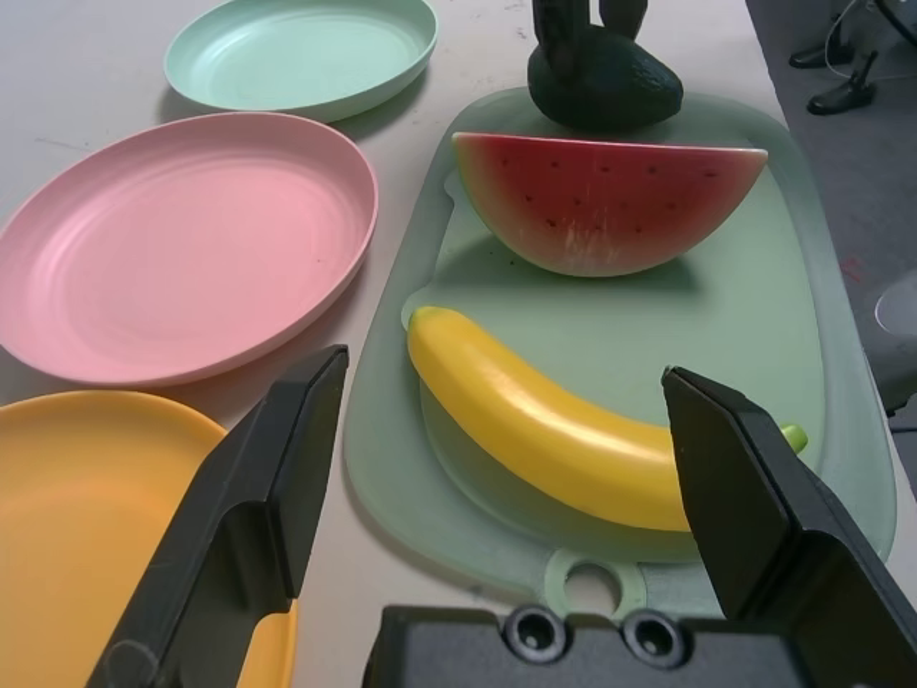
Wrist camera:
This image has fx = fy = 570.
**Treated as a south-up map, would the watermelon wedge lie to the north of the banana?**
no

**With image rows numbered from the top starting at zero, is the row number of the avocado larger than that of the watermelon wedge?**
no

**Sliding the camera sideways to centre the banana, which way should it move, left or right?**
right

**Would a line sliding down from the top of the photo reach the avocado before the banana?**
yes

